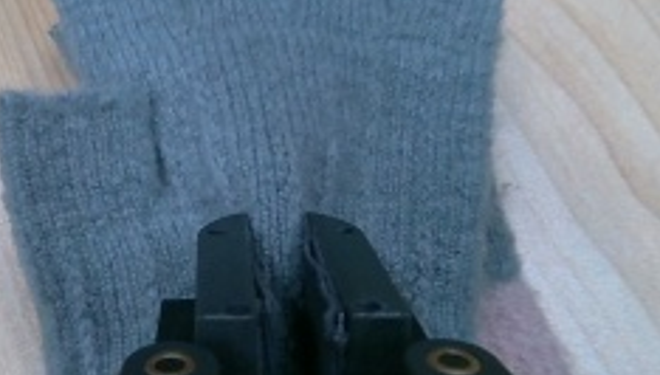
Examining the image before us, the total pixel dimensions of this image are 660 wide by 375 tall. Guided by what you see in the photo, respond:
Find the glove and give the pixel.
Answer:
(277,125)

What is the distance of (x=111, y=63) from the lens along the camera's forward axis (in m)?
0.130

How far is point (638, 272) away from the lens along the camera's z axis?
156 mm

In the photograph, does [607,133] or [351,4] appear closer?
[351,4]

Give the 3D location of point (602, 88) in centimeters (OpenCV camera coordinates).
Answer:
(6.7, -2.4, 16.8)

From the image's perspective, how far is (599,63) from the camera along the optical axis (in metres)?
0.170

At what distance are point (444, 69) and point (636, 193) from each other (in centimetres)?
6.1

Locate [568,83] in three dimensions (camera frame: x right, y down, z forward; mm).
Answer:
(58, -26, 167)

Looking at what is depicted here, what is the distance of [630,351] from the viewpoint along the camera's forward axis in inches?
5.92

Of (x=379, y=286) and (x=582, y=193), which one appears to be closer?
(x=379, y=286)

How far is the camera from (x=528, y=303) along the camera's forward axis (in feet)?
0.495

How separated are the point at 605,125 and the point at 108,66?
0.396 feet

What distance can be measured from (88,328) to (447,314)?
0.072 metres

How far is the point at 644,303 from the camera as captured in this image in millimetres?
154

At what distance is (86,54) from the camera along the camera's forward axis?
0.432ft

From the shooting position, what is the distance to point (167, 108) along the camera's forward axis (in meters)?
0.126

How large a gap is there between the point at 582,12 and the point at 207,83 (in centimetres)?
10.4

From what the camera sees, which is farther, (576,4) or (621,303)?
(576,4)
